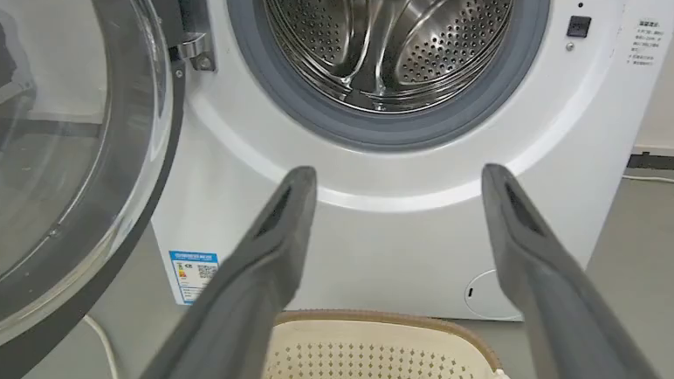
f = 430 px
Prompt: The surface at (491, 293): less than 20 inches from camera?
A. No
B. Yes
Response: A. No

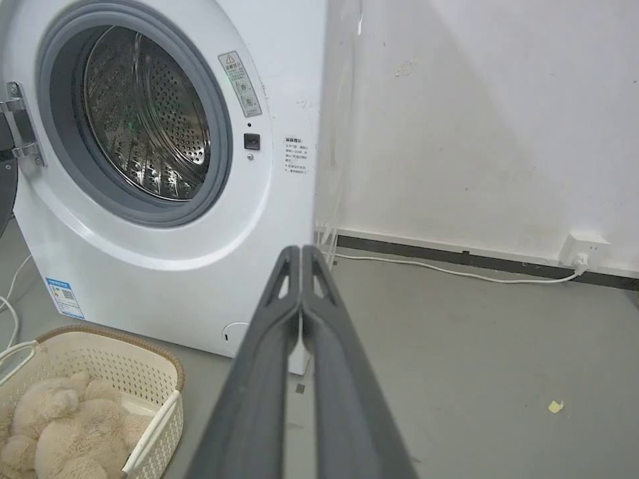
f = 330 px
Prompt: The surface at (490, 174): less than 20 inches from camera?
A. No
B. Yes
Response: A. No

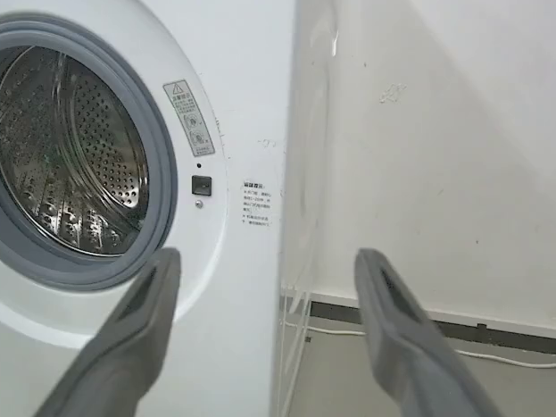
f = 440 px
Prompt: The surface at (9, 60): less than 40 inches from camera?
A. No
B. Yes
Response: B. Yes

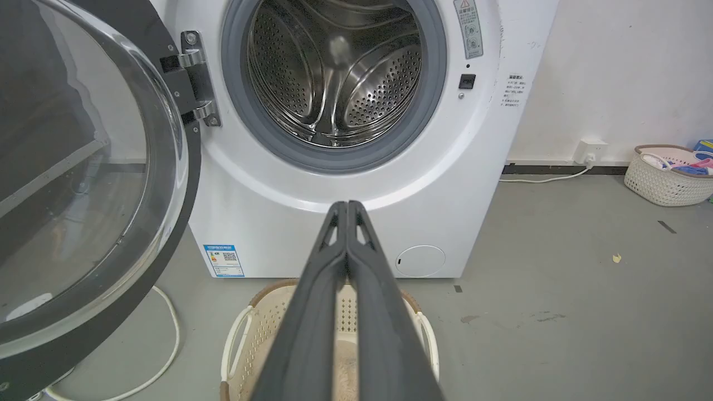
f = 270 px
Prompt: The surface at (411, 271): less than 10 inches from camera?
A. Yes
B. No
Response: B. No

